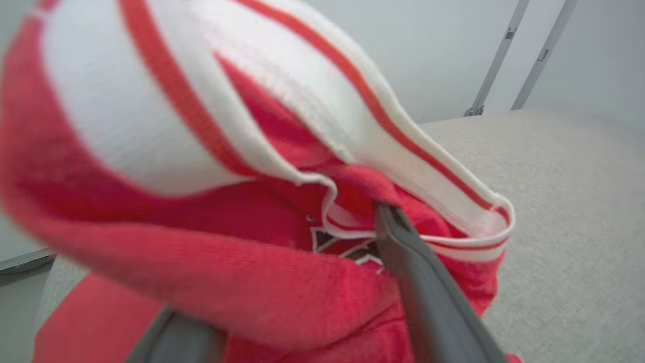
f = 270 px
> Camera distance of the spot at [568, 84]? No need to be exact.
The camera is 73 cm from the spot at [568, 84].
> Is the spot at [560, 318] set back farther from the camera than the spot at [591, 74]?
no
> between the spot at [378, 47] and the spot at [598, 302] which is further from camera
The spot at [378, 47] is the farther one.
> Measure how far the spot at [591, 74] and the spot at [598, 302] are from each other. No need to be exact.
Around 83 cm, point to point.
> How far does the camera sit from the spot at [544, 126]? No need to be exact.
Somewhere near 49 cm.
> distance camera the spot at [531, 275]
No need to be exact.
That's 19 cm.
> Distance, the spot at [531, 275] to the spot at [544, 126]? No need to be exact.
Roughly 43 cm.
